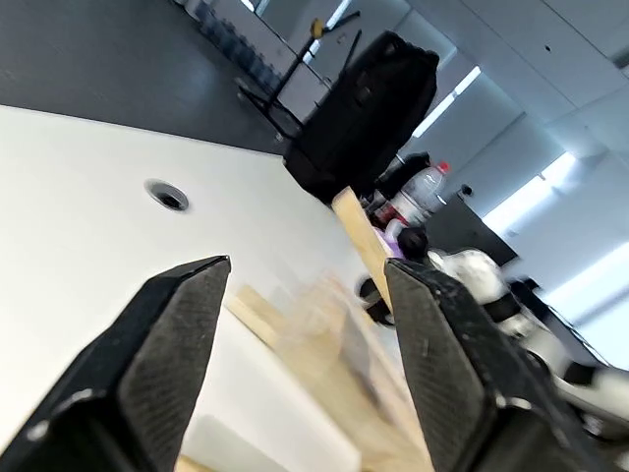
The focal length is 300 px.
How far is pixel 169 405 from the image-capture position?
0.064 meters

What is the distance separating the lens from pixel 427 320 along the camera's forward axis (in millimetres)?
69

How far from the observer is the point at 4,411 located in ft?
0.545

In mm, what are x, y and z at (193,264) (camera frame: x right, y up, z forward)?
(-36, -3, 88)

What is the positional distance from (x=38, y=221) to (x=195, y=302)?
0.924 feet

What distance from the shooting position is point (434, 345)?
0.066 metres

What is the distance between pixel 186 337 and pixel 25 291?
23.3 centimetres

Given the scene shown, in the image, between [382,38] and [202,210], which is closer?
[202,210]

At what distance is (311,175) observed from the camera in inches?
33.78

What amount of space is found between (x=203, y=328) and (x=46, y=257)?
9.78 inches

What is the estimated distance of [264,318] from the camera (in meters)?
0.318

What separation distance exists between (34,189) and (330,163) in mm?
660

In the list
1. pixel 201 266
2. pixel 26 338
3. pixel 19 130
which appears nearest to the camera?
pixel 201 266

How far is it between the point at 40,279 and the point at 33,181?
0.385 feet

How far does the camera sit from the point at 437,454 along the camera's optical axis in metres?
0.066

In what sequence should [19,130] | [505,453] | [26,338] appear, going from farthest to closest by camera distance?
[19,130] > [26,338] > [505,453]

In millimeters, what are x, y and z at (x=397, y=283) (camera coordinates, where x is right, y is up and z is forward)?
(25, -10, 91)

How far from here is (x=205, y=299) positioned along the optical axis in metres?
0.085

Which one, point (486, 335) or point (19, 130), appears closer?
point (486, 335)

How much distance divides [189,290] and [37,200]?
304 millimetres

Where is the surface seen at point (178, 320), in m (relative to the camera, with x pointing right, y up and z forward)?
(-0.031, -0.016, 0.068)

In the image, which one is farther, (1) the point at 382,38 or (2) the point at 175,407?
(1) the point at 382,38

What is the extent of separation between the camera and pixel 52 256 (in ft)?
0.812
